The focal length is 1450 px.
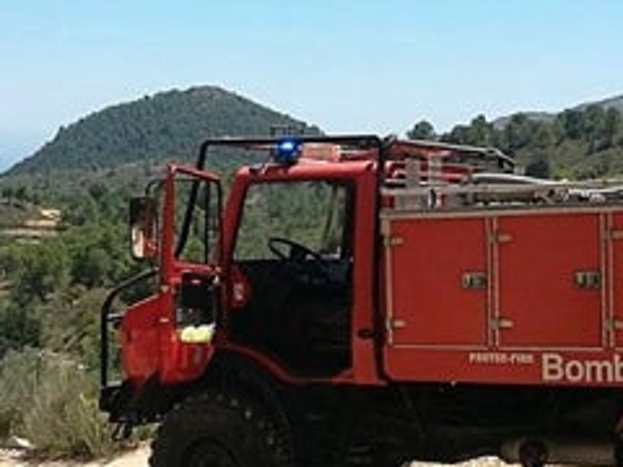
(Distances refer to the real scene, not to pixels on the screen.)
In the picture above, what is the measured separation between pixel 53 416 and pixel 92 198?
171ft

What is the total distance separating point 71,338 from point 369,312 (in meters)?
20.2

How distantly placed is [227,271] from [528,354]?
226 centimetres

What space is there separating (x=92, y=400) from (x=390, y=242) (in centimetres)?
586

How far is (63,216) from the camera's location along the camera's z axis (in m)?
63.0

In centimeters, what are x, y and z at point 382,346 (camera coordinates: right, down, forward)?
(46, 73, 934)

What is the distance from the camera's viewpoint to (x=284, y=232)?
10.1m

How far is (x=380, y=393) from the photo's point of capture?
9.73 m

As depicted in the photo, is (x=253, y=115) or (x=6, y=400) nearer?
(x=6, y=400)

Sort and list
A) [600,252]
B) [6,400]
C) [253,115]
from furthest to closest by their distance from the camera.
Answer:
[253,115], [6,400], [600,252]

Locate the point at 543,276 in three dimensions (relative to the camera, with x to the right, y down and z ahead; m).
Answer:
(1.41, 0.26, 8.80)

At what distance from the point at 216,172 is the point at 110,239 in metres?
37.5

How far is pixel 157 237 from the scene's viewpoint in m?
9.63

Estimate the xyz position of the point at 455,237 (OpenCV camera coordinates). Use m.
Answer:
(0.90, 0.03, 9.08)

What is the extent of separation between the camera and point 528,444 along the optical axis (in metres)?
9.24

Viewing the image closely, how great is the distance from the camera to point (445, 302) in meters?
9.11

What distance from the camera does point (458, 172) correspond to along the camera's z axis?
1031 centimetres

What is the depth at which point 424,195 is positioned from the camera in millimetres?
9356

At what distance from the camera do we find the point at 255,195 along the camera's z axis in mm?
9887

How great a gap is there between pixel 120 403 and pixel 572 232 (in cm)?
349

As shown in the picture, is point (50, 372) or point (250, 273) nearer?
point (250, 273)

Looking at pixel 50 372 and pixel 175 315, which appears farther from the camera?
pixel 50 372

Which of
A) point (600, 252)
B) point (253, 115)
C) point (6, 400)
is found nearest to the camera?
point (600, 252)
